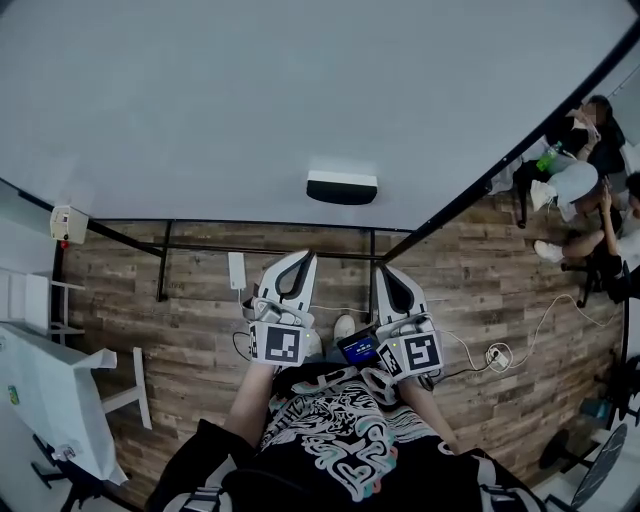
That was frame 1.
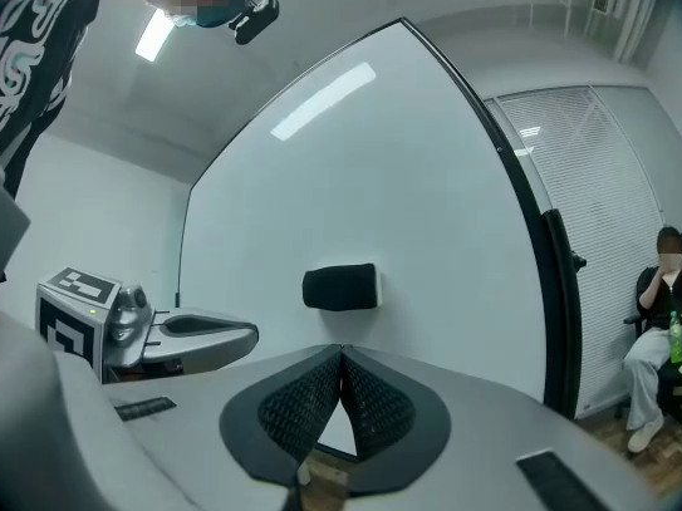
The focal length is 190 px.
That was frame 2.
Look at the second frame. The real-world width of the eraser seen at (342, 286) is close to 5.3 centimeters.
